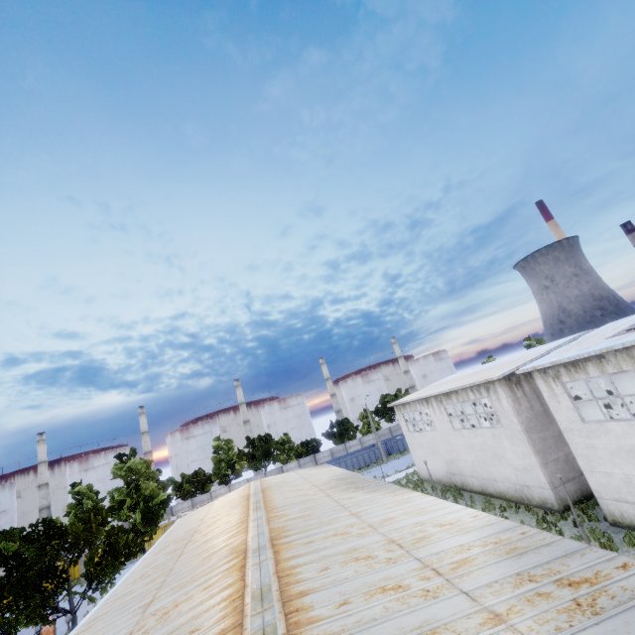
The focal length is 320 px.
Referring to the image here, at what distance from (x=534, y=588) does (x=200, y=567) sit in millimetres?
10508

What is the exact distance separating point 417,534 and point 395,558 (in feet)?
4.92

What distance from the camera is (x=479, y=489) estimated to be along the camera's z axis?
2430 centimetres

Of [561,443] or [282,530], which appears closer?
[282,530]

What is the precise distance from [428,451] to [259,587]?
26385 mm

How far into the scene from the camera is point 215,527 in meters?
16.4

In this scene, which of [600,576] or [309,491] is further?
[309,491]

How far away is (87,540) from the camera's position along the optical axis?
19.6 metres

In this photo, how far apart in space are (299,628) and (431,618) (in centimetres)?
233

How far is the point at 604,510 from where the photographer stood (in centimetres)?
1561

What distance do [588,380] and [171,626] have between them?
2200cm

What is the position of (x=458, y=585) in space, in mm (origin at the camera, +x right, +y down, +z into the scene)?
(2674, 5075, 6004)

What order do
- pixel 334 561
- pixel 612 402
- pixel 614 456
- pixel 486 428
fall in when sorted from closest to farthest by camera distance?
pixel 334 561 → pixel 614 456 → pixel 612 402 → pixel 486 428

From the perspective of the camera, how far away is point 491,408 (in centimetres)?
3709

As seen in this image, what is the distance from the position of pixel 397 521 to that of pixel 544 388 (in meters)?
12.3

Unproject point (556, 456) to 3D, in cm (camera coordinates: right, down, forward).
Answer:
(1431, 836, 1905)

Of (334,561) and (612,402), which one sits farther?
(612,402)

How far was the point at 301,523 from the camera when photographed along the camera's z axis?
12148 mm

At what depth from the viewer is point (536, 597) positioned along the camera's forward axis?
5230 mm

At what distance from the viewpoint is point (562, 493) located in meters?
18.3

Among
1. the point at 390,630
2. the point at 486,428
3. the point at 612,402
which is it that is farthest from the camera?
the point at 486,428

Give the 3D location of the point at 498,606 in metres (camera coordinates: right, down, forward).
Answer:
(2.97, 4.74, 5.20)

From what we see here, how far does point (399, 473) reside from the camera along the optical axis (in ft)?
127
